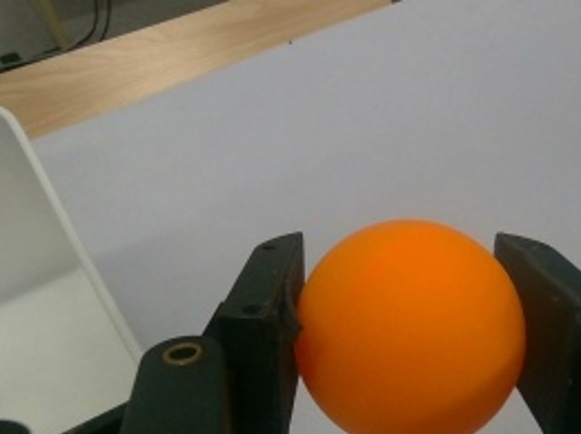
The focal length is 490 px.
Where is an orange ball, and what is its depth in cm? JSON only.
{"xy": [412, 334], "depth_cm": 7.9}
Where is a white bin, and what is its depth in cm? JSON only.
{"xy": [7, 346], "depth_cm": 22.7}
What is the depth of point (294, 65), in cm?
35.3
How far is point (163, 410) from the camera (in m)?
0.061
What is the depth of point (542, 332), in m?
0.084
